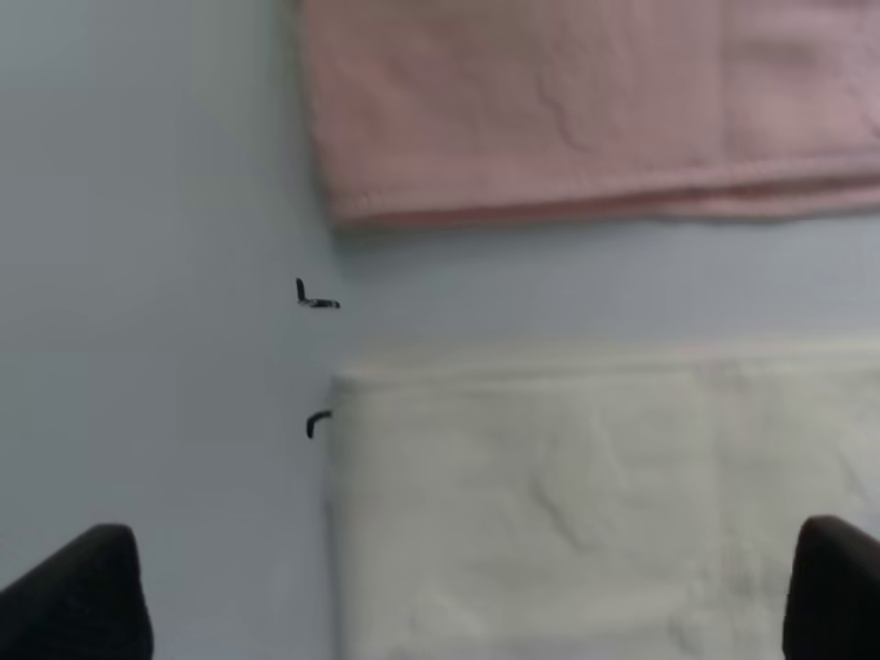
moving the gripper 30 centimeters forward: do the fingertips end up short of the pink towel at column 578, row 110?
no
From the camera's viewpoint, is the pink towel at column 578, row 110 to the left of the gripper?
no
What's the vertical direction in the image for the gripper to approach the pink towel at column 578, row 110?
up
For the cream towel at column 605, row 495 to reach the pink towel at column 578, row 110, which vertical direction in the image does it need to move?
up
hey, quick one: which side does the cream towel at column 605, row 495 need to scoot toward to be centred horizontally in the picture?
left
